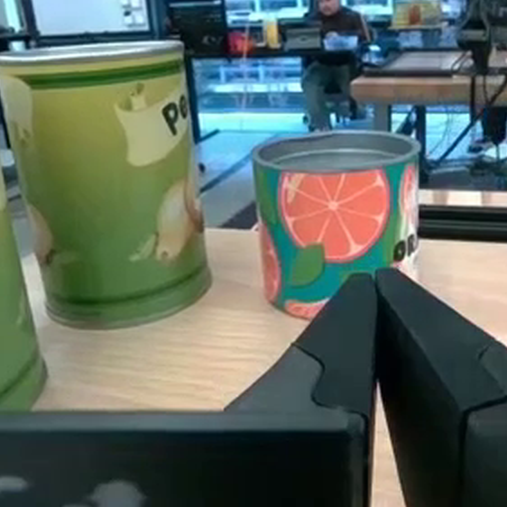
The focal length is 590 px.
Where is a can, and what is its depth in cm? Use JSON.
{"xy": [96, 98], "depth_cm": 19.3}
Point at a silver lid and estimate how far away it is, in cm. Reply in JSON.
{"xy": [136, 49], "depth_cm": 20.5}
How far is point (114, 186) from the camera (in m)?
0.201
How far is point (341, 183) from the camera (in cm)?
19.7
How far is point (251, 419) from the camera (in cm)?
3.5
